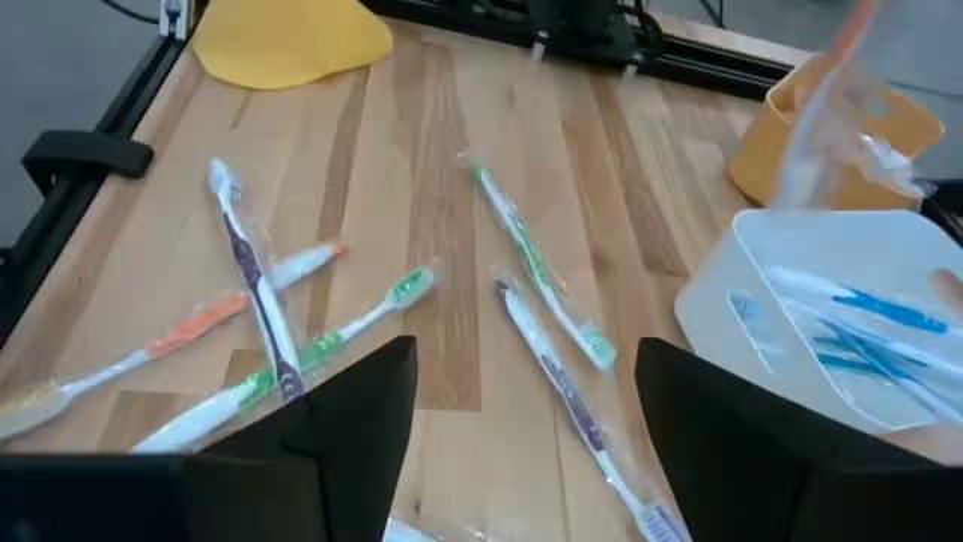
Is it a move to the right to line the TCP up with the toothbrush near column 41, row 404? Format: JSON
Answer: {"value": false}
Is it a move to the right to line the TCP up with the brush near column 580, row 328? Format: JSON
Answer: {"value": true}
Is it a move to the right to line the TCP up with the yellow cloth-like cone? Format: JSON
Answer: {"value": false}
In the wrist cam view, is the toothbrush near column 41, row 404 up or down from where the gripper points, and by how much (inches)? Format: JSON Positive means up.
Answer: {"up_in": -2.9}
how far ahead along the gripper direction is the yellow cloth-like cone
I need it in inches. Format: JSON
Answer: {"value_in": 12.7}
